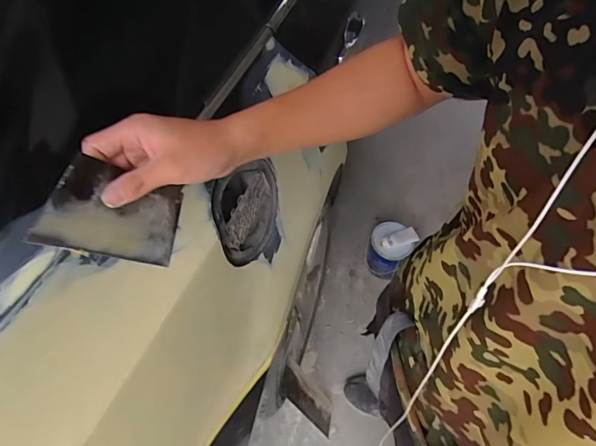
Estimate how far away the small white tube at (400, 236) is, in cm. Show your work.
Opposite edges: (381, 245), (417, 233)
Actual span ≈ 12.6 cm
Span in the image = sqrt((417 - 381)^2 + (245 - 233)^2) = 38 px
Focal length ≈ 420 px
Depth = focal length * actual span / span in the image = 420 * 12.6 / 38 = 139.3 cm
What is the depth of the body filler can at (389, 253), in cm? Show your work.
Opposite edges: (411, 226), (373, 275)
Actual span ≈ 21.4 cm
Span in the image = sqrt((411 - 373)^2 + (275 - 226)^2) = 62 px
Depth = focal length * actual span / span in the image = 420 * 21.4 / 62 = 145.0 cm
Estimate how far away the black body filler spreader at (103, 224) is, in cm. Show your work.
Opposite edges: (49, 197), (178, 222)
Actual span ≈ 11.3 cm
Span in the image = sqrt((178 - 49)^2 + (222 - 197)^2) = 131 px
Depth = focal length * actual span / span in the image = 420 * 11.3 / 131 = 36.2 cm
